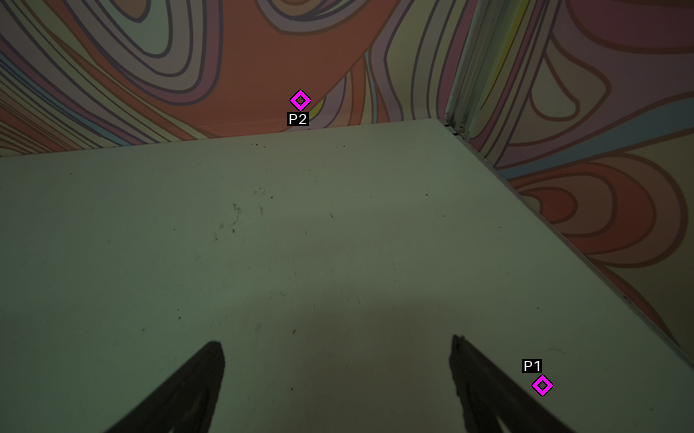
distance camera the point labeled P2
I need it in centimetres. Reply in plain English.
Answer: From the lens, the point labeled P2 is about 38.6cm away.
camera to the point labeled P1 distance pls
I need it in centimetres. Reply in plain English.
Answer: The picture puts the point labeled P1 at a depth of 14.7cm.
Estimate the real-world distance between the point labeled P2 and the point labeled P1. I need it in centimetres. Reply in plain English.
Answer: Taking depth into account, the point labeled P2 and the point labeled P1 are 40.2cm apart.
